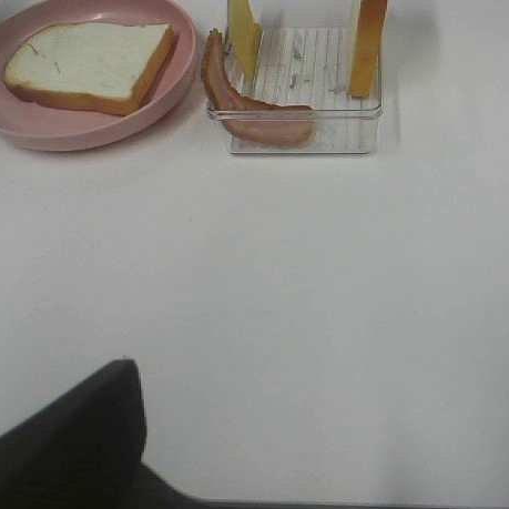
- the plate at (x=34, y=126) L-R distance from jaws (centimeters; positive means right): -24
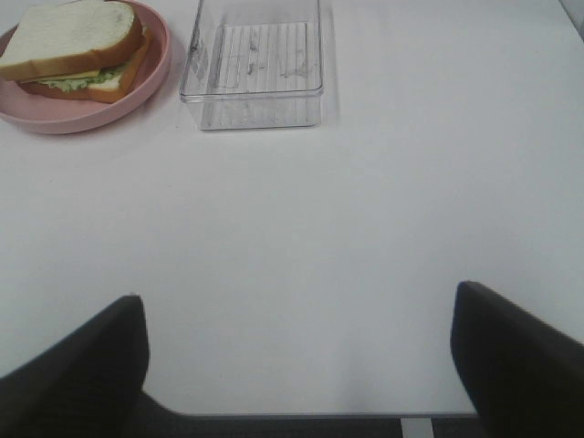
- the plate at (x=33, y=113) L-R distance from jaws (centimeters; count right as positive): -25
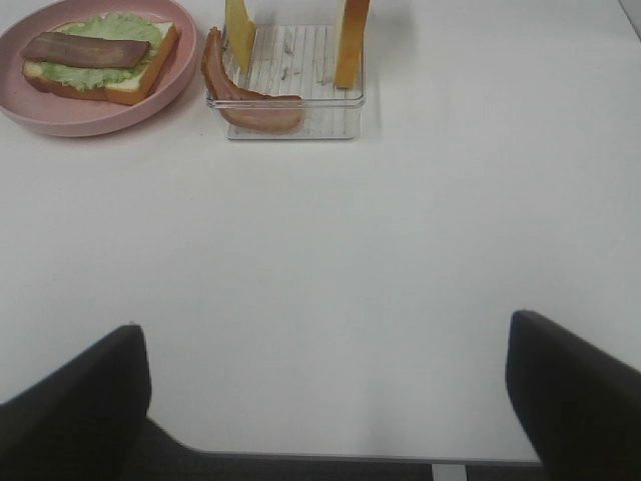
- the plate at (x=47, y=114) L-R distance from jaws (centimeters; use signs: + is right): -24
